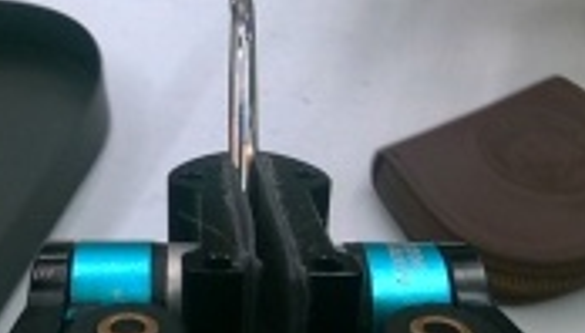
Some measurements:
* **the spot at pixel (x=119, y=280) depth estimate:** 9 centimeters
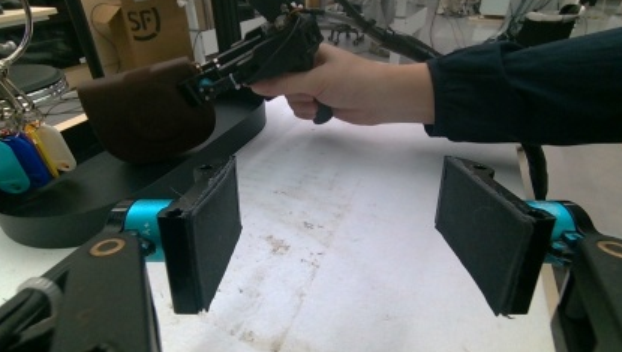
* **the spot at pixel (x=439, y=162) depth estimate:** 33 centimeters
